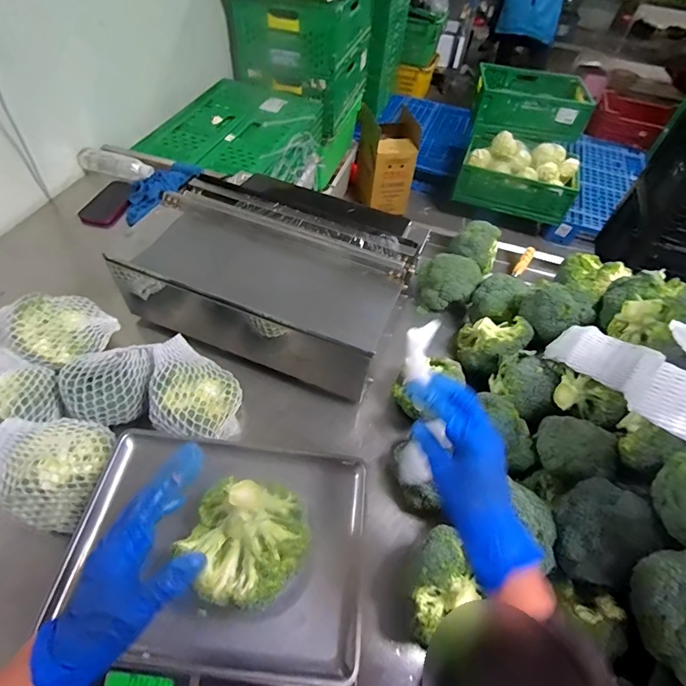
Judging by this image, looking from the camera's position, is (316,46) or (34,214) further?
(316,46)

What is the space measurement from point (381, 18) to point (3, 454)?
2.772 meters

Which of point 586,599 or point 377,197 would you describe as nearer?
point 586,599

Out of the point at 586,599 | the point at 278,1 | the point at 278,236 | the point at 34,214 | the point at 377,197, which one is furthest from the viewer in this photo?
the point at 377,197

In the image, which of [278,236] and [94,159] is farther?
[94,159]

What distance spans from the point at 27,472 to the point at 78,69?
39.20 inches

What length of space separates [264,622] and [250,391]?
0.369 m

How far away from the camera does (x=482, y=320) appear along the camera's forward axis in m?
0.769

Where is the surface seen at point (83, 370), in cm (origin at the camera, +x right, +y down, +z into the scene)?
(-37.2, 3.9, 59.0)

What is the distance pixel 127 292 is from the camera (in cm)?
81.8

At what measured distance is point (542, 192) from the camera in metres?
2.124

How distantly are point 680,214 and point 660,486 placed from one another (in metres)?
0.740

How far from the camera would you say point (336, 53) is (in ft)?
5.068

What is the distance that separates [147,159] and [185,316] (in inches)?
22.84

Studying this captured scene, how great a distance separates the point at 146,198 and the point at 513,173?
6.291 ft

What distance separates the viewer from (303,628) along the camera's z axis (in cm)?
45.0

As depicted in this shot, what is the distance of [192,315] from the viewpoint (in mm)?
871

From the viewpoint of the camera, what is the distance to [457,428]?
14.42 inches

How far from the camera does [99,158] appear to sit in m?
1.126

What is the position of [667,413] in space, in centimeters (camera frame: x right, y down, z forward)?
(34.3, 7.4, 43.4)

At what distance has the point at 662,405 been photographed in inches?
17.24

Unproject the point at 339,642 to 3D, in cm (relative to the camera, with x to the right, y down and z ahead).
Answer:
(-0.4, 32.1, 43.9)

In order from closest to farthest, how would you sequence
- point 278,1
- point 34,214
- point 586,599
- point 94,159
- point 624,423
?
point 586,599
point 624,423
point 34,214
point 94,159
point 278,1
